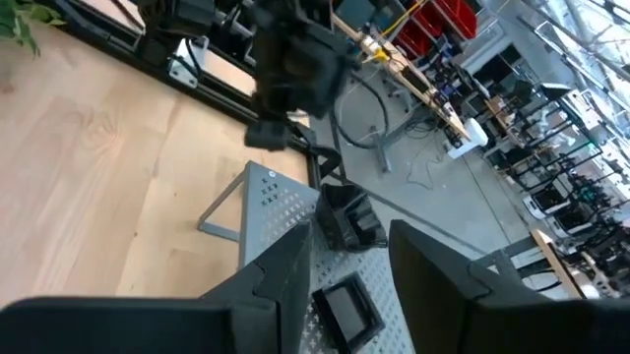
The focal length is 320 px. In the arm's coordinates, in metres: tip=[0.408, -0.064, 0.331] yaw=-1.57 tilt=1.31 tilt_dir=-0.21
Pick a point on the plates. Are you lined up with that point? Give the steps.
Plates: at (349, 305)
Spot straight below the gripper: below the image
Offset right in the image ≈ 0.156 m
Offset up in the image ≈ 0.094 m
Image right, in the arm's axes = (cos(yaw), sin(yaw)) = (cos(-1.57), sin(-1.57)) = (0.001, -1.000)
Image up, in the arm's axes = (-sin(yaw), cos(yaw)) = (1.000, 0.001)
Move = offset right * image right + offset up * image up = 0.156 * (0.001, -1.000) + 0.094 * (1.000, 0.001) = (0.094, -0.156) m
Goal = tip + move = (0.408, -0.064) + (0.094, -0.156) = (0.502, -0.220) m
Distance to move = sqrt(0.094^2 + (-0.156)^2) = 0.182 m
Lined up (within 0.02 m)? 0.182 >= 0.02, so no
